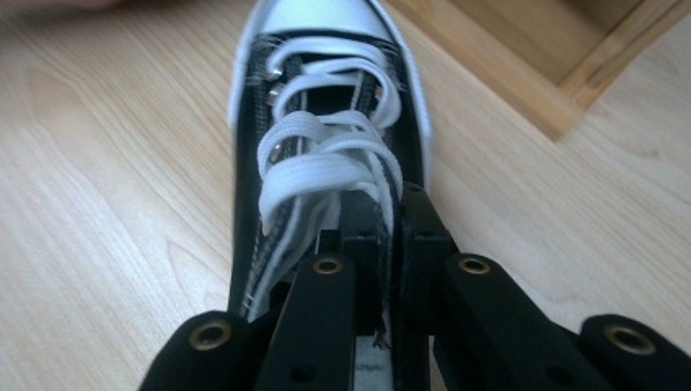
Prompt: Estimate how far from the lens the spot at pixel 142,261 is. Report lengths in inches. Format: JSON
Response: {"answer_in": 6.5}

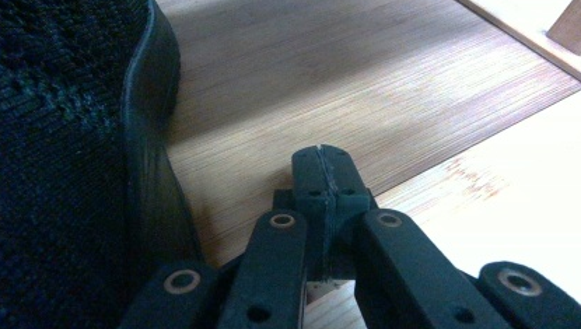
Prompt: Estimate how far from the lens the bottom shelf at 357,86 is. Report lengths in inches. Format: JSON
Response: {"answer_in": 5.8}

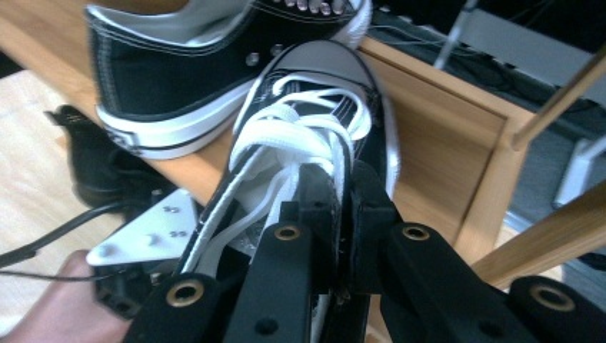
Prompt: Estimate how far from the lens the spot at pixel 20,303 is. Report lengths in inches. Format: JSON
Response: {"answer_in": 11.8}

